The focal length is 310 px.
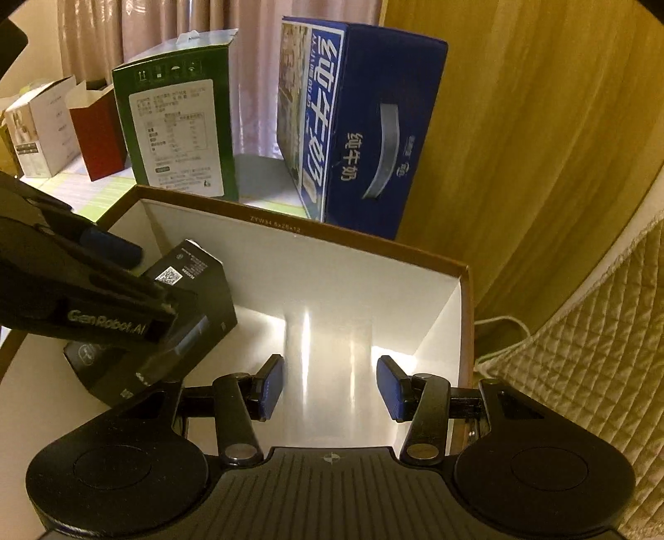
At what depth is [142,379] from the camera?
17.8 cm

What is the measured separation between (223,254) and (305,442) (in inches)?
5.90

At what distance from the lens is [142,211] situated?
20.6 cm

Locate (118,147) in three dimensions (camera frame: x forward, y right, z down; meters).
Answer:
(0.383, -0.348, -0.230)

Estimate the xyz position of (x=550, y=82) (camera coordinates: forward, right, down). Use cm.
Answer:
(25.8, 28.4, -26.4)

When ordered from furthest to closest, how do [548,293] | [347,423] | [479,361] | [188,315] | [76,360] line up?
[479,361] > [548,293] > [347,423] > [188,315] > [76,360]

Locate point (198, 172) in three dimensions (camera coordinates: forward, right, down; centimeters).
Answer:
(31.9, -15.3, -13.4)

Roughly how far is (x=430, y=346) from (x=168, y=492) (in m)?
0.192

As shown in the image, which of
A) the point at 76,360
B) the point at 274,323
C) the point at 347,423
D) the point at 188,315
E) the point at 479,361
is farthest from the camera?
the point at 479,361

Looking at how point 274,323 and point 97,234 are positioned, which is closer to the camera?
point 97,234

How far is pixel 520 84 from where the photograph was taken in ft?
0.909

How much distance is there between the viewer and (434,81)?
0.674ft

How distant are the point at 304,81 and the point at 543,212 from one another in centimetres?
40.7

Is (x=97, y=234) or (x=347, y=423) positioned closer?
(x=97, y=234)

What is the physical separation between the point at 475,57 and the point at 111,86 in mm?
535

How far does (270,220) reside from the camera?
0.612 ft

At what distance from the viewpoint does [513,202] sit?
41.1 centimetres

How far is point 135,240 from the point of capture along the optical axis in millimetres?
209

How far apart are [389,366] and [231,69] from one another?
0.315 metres

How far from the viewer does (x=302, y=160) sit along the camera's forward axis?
0.333m

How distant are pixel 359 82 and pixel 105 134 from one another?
41.7 centimetres

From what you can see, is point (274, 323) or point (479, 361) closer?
point (274, 323)

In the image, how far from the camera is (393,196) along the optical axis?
0.292 m
